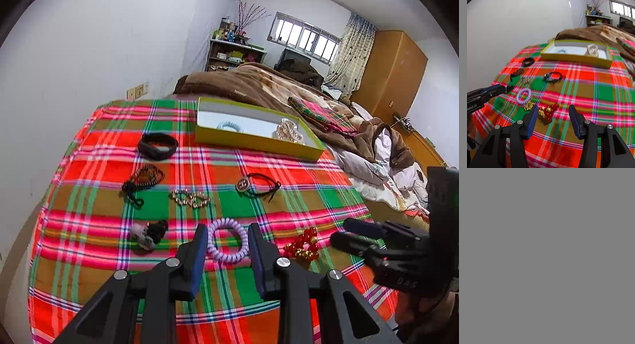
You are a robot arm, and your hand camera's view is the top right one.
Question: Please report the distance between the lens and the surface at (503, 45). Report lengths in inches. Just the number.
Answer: 28.8

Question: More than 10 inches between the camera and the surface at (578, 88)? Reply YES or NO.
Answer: NO

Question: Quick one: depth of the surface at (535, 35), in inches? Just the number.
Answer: 37.7

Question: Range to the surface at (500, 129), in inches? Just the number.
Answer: 2.4

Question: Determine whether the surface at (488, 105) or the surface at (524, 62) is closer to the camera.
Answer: surface at (488, 105)

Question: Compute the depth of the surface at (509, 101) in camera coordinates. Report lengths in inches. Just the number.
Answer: 8.7

